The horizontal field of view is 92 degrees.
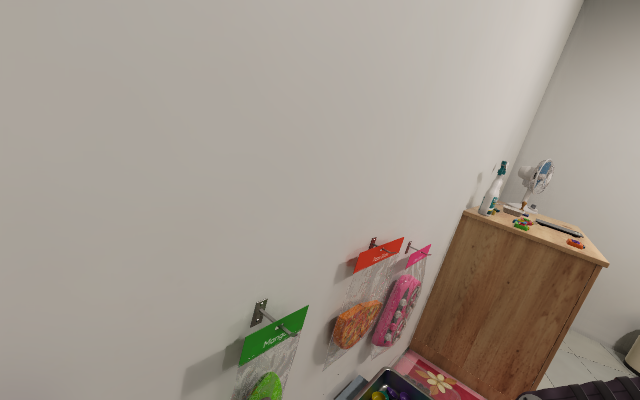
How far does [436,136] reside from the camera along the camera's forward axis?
31.01 inches

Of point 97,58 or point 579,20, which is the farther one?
point 579,20

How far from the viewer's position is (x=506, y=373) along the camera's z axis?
4.597 ft

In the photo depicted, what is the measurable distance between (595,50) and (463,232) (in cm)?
203.7

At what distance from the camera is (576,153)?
7.841 feet

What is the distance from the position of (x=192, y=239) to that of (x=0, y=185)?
0.487 feet

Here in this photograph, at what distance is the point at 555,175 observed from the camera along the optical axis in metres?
2.471

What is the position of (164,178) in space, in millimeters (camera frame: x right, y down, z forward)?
(-134, -18, 266)

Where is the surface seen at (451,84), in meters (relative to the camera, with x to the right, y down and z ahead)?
(0.314, -0.275, 0.737)

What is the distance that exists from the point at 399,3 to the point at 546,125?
2685 mm

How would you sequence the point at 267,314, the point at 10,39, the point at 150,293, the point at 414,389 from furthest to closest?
the point at 414,389 → the point at 267,314 → the point at 150,293 → the point at 10,39

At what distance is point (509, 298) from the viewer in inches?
54.46

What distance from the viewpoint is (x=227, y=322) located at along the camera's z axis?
40.2 cm

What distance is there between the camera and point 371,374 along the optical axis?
120.0cm

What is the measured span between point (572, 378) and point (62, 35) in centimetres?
256.8

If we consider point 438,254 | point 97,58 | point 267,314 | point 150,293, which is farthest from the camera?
point 438,254

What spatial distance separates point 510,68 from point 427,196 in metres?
0.690

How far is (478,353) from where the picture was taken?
4.810 ft

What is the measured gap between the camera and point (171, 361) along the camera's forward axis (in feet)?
1.145

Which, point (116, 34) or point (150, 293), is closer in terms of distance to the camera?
point (116, 34)

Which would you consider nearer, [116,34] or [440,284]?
[116,34]

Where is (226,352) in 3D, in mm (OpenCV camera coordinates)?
(-128, 209, 423)

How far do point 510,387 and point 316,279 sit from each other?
4.582 ft
